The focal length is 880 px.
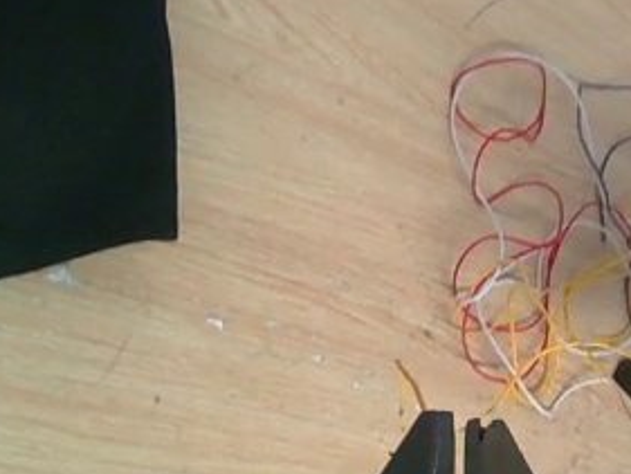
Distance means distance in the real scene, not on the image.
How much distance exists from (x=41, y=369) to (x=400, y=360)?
0.171m

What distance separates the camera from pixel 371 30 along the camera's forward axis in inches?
18.68

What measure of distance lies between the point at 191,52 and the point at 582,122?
9.89 inches

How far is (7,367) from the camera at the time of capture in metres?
0.357

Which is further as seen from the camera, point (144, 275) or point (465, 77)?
point (465, 77)

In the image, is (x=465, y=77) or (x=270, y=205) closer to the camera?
(x=270, y=205)

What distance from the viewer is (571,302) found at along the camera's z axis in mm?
510

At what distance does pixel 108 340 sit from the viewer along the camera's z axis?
37.7 centimetres

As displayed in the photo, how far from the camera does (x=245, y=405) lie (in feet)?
1.310

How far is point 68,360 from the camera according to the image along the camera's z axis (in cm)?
36.7

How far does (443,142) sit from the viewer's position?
19.04 inches

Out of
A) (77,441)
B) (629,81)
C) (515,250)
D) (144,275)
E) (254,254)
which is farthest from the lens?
(629,81)

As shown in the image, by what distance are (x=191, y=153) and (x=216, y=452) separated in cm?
13.3

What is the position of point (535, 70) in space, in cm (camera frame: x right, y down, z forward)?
(13.2, -10.0, 52.9)

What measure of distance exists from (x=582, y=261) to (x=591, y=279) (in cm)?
1.3

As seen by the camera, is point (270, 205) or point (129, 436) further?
point (270, 205)

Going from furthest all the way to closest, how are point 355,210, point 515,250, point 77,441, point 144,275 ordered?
point 515,250
point 355,210
point 144,275
point 77,441

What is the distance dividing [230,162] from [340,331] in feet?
0.309

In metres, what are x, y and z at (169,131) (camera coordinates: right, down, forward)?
(-0.058, -0.042, 0.377)

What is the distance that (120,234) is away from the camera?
0.364 meters

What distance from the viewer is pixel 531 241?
503 millimetres

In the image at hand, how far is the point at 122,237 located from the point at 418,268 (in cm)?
16.2

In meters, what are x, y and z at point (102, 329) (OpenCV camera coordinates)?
(-0.087, 0.039, 0.377)
